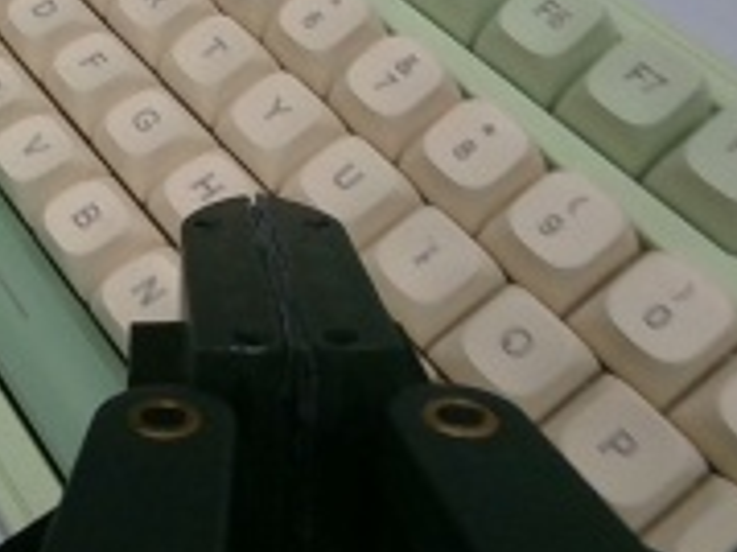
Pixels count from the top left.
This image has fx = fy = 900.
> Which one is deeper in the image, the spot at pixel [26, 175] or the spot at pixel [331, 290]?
spot at pixel [26, 175]
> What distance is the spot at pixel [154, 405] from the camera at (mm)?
70
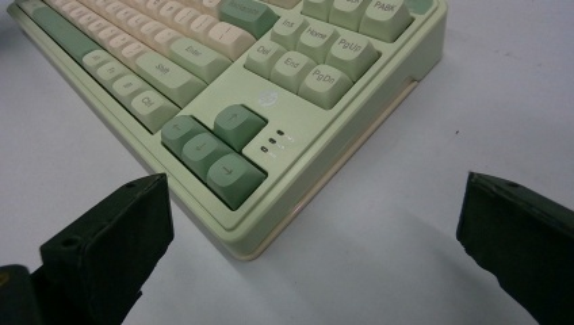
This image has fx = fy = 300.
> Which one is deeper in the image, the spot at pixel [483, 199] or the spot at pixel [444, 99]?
spot at pixel [444, 99]
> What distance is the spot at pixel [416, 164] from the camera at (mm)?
131
